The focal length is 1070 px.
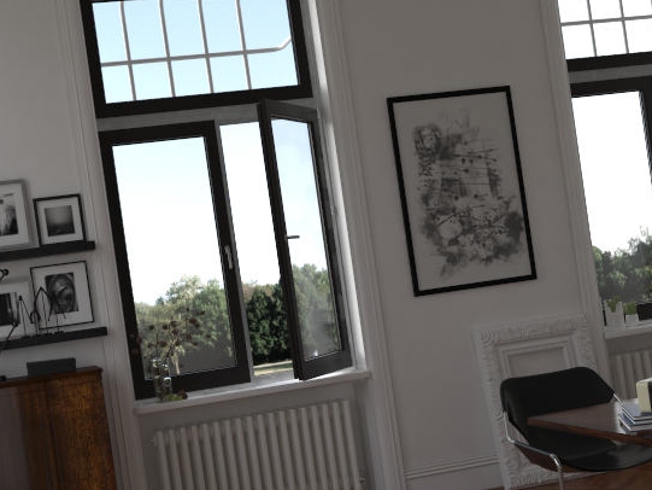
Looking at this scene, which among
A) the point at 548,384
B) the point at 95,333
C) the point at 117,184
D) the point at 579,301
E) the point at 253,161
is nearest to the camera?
the point at 548,384

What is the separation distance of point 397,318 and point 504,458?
3.75 ft

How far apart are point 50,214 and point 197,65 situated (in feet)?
4.77

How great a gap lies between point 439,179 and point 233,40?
166cm

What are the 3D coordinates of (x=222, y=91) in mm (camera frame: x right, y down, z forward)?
(-693, -1021, 7136)

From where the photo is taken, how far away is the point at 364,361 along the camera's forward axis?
23.0 feet

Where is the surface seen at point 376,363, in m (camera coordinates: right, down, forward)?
(0.33, 0.77, 6.97)

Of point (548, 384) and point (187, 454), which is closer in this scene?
point (548, 384)

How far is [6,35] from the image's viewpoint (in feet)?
21.2

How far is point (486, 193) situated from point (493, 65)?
874 mm

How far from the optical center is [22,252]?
623 centimetres

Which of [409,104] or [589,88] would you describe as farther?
[589,88]

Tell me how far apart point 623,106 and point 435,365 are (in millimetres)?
2450

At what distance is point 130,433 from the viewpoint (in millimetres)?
6476

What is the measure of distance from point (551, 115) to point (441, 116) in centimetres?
81

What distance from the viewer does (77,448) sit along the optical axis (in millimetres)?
5782

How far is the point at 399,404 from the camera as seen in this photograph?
23.0 feet

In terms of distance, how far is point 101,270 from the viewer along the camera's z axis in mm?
6498

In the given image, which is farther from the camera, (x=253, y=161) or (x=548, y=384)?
(x=253, y=161)

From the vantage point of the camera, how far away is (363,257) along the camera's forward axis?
7.00 meters

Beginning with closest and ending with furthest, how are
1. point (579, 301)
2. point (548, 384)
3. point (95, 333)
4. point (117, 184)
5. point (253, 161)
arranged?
point (548, 384), point (95, 333), point (117, 184), point (579, 301), point (253, 161)

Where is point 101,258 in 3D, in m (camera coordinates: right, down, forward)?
(-1.38, 0.08, 6.51)

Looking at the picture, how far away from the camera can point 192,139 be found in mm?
7044
